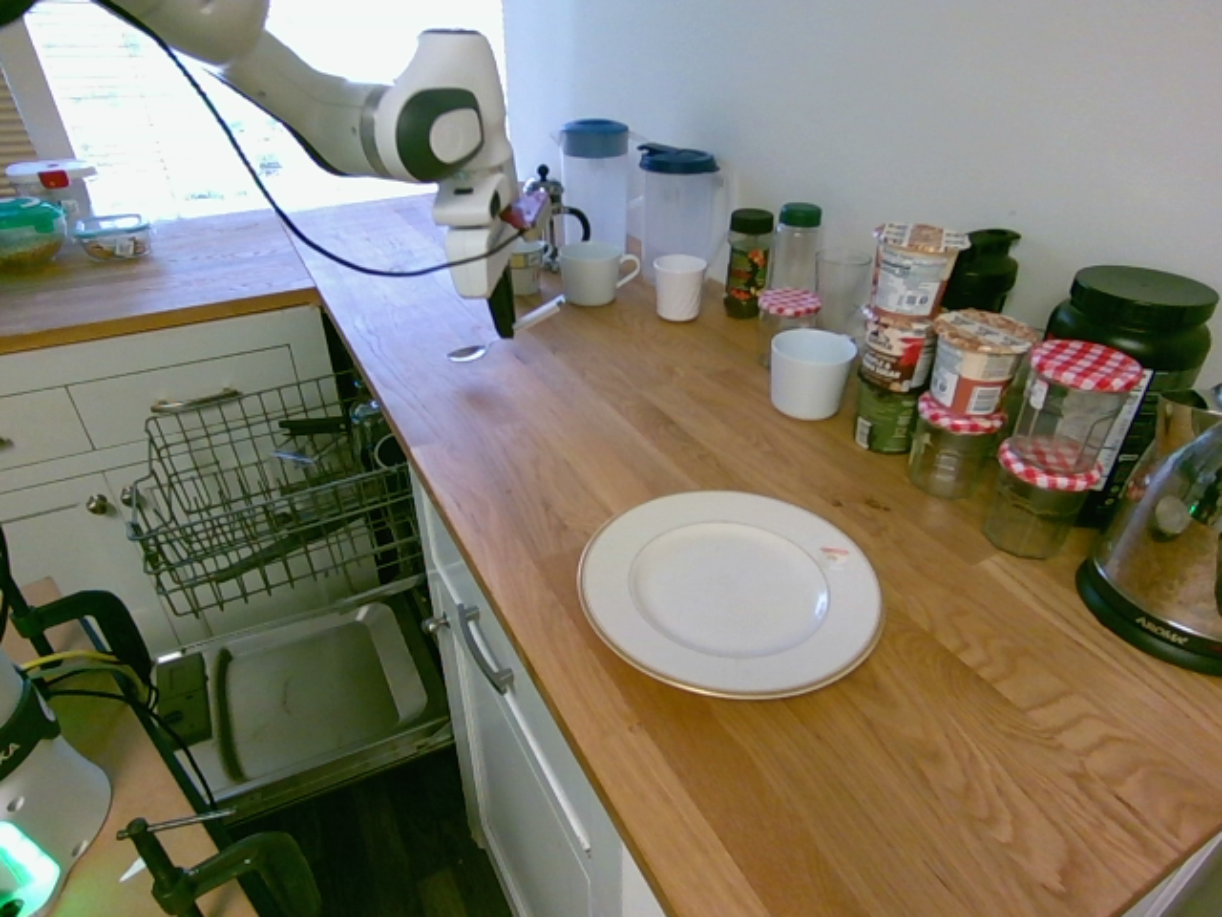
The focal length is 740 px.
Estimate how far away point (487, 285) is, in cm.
81.8
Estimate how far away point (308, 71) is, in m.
0.704
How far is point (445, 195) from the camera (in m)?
0.789
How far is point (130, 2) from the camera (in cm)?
50.3
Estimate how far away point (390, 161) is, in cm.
70.6
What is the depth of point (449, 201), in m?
0.782
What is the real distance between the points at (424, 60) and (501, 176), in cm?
13.5
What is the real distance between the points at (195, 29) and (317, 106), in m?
0.216
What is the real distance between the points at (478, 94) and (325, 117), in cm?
15.0
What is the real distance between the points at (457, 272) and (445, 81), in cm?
18.6
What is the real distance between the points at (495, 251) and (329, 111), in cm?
21.6
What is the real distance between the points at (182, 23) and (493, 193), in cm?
33.4
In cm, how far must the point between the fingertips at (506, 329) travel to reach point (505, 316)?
3.2
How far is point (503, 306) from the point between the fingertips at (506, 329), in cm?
4.6
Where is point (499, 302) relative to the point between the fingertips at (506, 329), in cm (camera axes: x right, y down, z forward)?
-0.3, -2.5, -4.5
